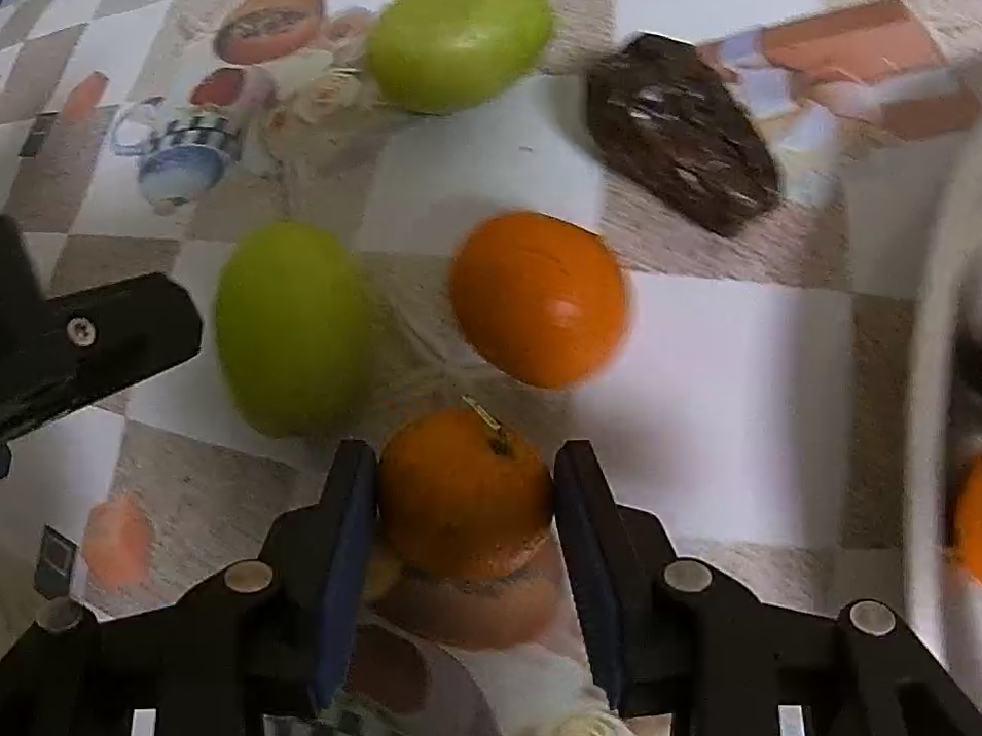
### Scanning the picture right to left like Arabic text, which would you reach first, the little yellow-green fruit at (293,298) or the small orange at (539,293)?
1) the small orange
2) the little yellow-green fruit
1) the small orange

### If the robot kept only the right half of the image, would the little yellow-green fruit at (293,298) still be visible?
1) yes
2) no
2) no

